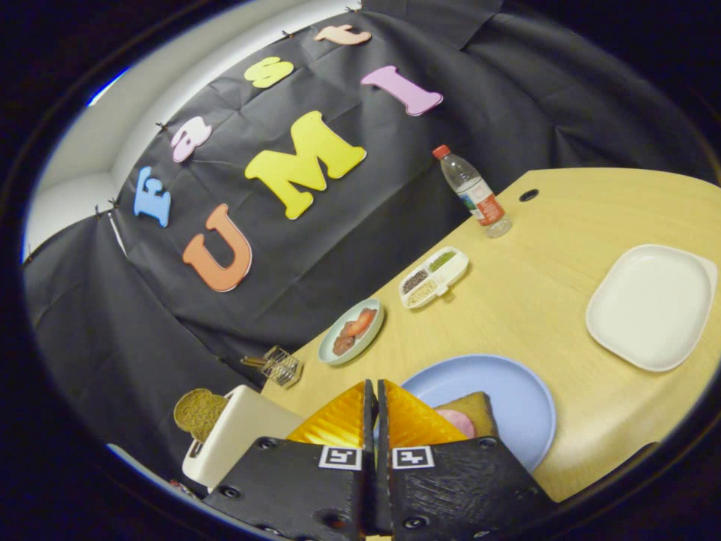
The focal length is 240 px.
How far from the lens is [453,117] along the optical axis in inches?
25.26

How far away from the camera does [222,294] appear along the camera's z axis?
86.9cm

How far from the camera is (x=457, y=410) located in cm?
17.8

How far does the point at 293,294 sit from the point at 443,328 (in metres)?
0.633

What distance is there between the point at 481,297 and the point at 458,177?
0.841 ft

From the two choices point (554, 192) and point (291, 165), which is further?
point (291, 165)

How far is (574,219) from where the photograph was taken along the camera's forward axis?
28.0cm

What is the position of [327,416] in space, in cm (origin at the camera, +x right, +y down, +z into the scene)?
(-1.8, 7.9, 9.4)

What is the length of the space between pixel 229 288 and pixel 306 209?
0.470 meters

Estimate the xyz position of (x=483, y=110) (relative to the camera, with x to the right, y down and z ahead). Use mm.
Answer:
(427, -687, 603)

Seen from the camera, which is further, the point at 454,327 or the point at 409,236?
the point at 409,236

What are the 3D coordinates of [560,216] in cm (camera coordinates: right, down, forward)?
(36.3, -11.9, 31.9)

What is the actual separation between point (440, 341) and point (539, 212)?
36.6 centimetres

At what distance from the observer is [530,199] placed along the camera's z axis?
17.97 inches

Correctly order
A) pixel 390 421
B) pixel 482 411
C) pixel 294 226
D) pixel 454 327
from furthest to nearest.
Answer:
pixel 294 226 → pixel 454 327 → pixel 482 411 → pixel 390 421

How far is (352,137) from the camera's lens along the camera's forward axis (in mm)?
712

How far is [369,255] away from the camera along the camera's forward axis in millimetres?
813

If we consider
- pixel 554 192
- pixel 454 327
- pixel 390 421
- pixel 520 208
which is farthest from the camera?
pixel 520 208

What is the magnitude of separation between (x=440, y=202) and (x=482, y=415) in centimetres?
74.0

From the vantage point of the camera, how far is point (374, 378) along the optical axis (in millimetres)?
367

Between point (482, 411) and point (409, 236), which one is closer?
point (482, 411)

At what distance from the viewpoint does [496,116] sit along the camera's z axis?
60.2 cm

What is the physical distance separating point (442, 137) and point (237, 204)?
0.785 m
